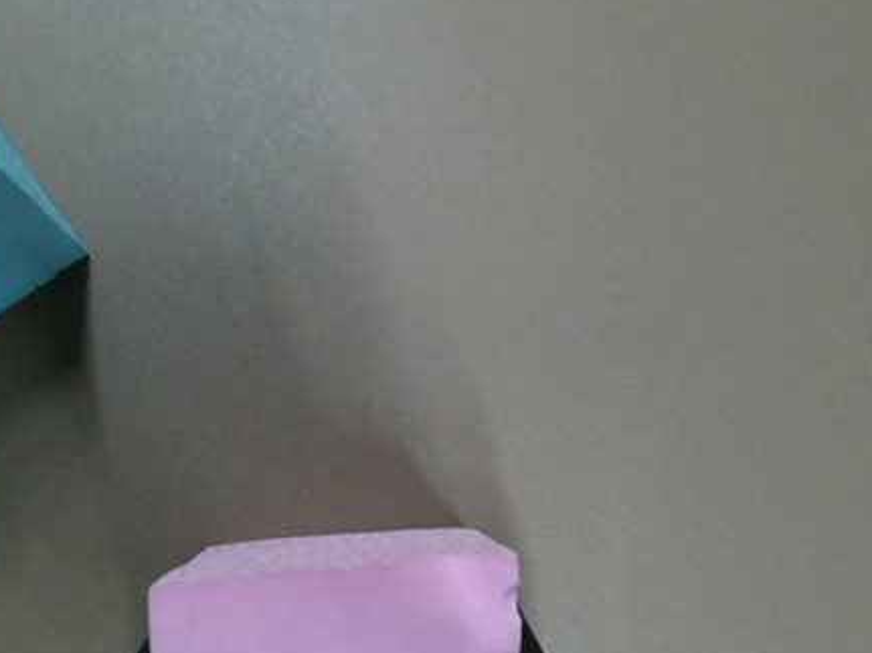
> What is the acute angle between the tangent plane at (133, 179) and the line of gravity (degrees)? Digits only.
90
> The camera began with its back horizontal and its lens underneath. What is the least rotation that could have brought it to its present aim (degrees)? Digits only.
14
